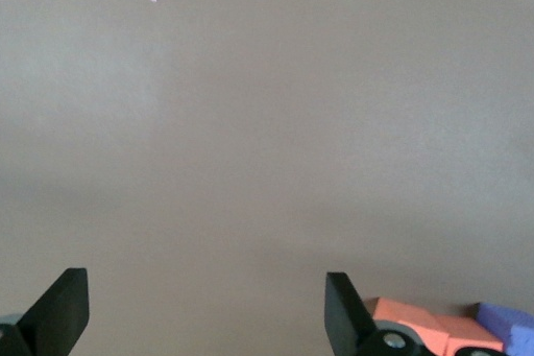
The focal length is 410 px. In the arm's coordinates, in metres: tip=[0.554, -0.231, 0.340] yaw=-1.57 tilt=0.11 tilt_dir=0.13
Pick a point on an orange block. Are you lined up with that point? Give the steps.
Orange block: at (411, 315)
Where the gripper would land: (229, 195)
Offset right in the picture ~ 0.215 m
Offset up in the picture ~ -0.144 m
Picture right, in the arm's axes = (cos(yaw), sin(yaw)) = (cos(-1.57), sin(-1.57)) = (0.001, -1.000)
Picture up, in the arm's axes = (-sin(yaw), cos(yaw)) = (1.000, 0.001)
Move = offset right * picture right + offset up * picture up = 0.215 * (0.001, -1.000) + (-0.144) * (1.000, 0.001) = (-0.144, -0.215) m
Goal = tip + move = (0.554, -0.231) + (-0.144, -0.215) = (0.410, -0.446) m
Distance to move = sqrt((-0.144)**2 + (-0.215)**2) = 0.259 m
Lined up (within 0.02 m)? 0.259 >= 0.02, so no
